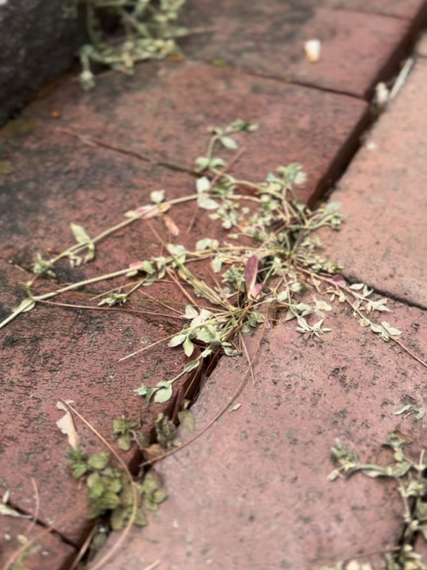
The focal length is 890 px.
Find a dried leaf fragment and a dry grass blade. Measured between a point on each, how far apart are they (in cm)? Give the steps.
Dried leaf fragment: pixel (68, 426), depth ≈ 29.9 cm
Dry grass blade: pixel (217, 416), depth ≈ 30.0 cm
Difference across the image ≈ 5.0 cm
Depth difference = 30.0 - 29.9 = 0.1 cm
Distance = sqrt(difference across the image^2 + depth difference^2) = sqrt(5.0^2 + 0.1^2) = 5.0 cm
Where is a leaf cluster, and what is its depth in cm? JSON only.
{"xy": [115, 485], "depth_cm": 28.4}
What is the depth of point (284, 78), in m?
0.43
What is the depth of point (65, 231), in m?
0.36
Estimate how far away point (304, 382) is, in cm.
30.8
